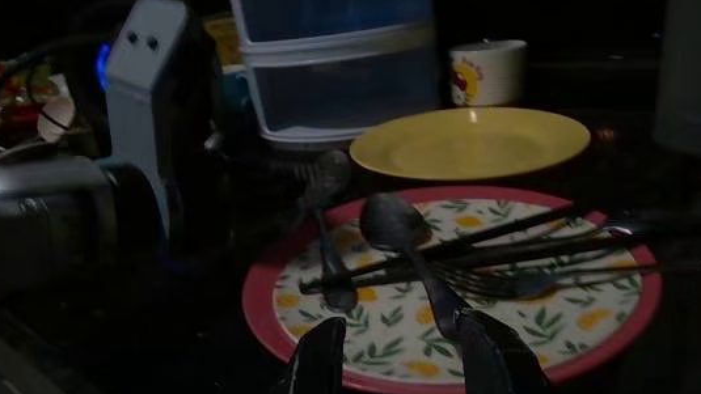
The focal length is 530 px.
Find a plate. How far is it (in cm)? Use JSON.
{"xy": [468, 143], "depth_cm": 51.2}
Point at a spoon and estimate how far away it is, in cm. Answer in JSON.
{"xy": [392, 224], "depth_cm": 33.1}
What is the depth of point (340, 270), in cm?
30.3
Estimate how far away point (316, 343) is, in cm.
9.4
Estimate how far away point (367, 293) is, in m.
0.285
